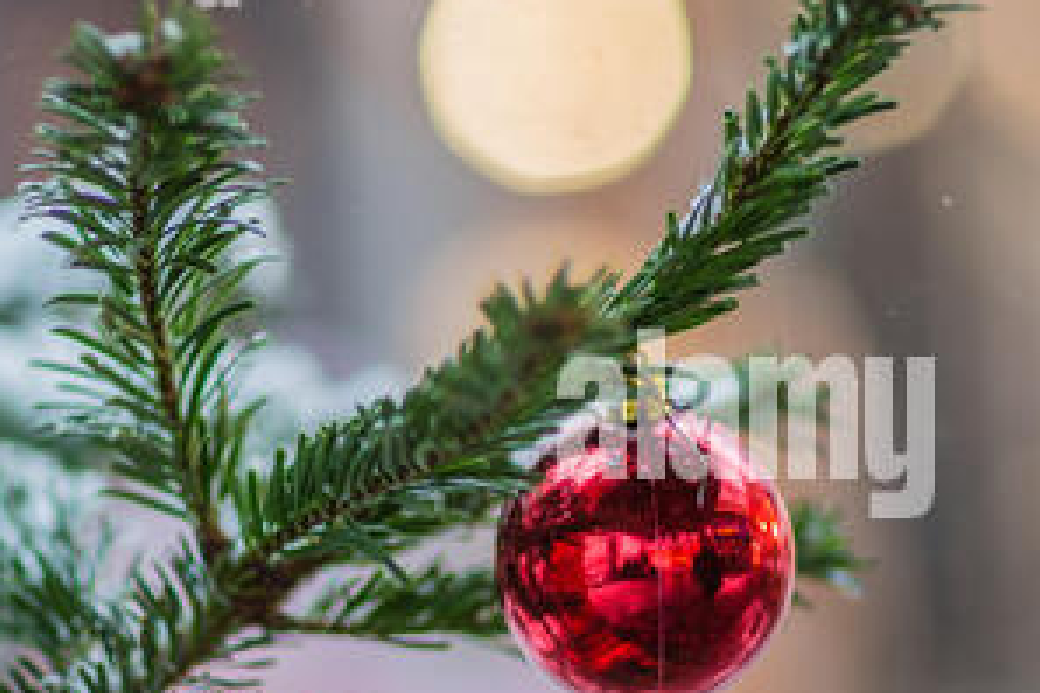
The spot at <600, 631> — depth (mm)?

486 millimetres.

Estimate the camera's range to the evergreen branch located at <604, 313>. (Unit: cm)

46.4 centimetres.

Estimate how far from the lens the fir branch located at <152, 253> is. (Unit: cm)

46.1 centimetres.

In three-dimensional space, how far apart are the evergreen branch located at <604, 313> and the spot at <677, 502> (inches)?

1.8 inches.

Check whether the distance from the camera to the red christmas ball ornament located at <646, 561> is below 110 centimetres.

Yes.

